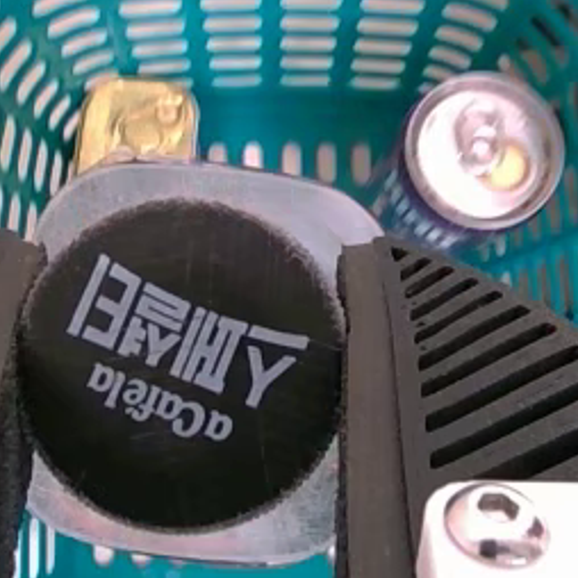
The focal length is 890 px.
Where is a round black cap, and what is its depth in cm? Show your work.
Pixel: (180, 328)
Opposite edges: (175, 529), (185, 201)
Size in the image = √((185 − 175)² + (529 − 201)²) = 328 px
Actual size ≈ 3.8 cm
Distance from the camera = focal length × actual size ÷ size in the image = 890 × 3.8 ÷ 328 = 10.3 cm
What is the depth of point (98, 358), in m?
0.102
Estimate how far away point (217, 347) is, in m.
0.102
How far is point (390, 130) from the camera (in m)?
0.466
